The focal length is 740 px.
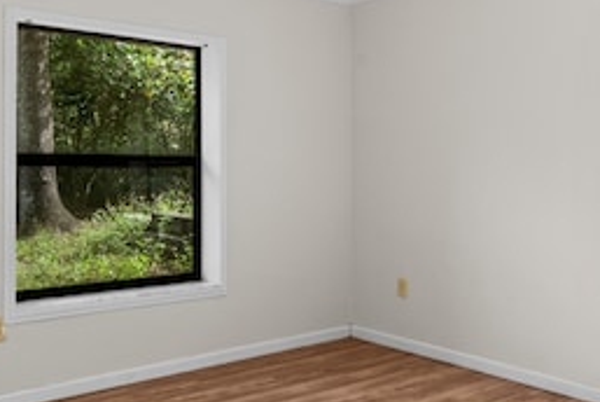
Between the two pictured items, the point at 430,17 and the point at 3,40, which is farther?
the point at 430,17

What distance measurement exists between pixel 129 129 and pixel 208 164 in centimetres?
52

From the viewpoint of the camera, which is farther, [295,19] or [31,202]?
[295,19]

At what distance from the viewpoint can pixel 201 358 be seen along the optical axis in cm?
442

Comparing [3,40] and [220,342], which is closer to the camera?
[3,40]

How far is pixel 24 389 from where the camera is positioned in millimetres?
3776

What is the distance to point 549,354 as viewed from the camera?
154 inches

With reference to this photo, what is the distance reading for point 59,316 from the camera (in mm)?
3872

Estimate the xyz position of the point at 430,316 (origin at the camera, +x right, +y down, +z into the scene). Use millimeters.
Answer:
(815, 710, 4601)

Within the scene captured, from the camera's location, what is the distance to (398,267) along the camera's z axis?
4.82m

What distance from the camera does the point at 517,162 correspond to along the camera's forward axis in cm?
403

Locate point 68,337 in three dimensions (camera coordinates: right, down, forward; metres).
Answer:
(-1.20, 0.70, 3.92)

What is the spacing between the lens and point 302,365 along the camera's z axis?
4.47 meters

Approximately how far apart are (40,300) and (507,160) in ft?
8.66

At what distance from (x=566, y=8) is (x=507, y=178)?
967 millimetres

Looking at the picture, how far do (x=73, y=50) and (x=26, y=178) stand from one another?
75 cm

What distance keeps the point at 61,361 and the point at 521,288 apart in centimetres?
248

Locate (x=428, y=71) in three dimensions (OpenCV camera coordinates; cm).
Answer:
(80, -81, 453)

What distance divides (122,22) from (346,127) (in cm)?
174

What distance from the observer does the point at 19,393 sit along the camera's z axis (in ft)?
12.3

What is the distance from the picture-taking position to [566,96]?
3.77 metres
